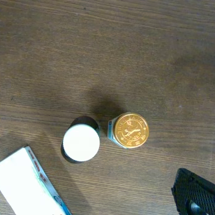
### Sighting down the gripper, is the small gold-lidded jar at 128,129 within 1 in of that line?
Nope

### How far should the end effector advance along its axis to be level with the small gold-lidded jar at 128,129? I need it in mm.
About 117 mm

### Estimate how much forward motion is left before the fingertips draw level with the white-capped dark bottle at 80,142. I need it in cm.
About 6.3 cm

